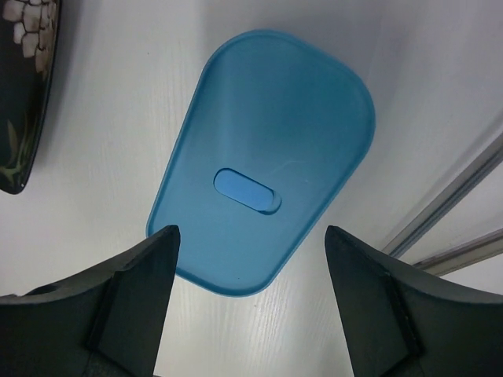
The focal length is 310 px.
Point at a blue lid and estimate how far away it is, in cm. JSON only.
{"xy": [277, 133], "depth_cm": 18.0}
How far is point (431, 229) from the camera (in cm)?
24.4
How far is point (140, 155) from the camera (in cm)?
25.5
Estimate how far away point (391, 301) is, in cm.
7.9
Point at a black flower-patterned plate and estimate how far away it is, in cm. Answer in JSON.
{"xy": [28, 21], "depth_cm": 20.6}
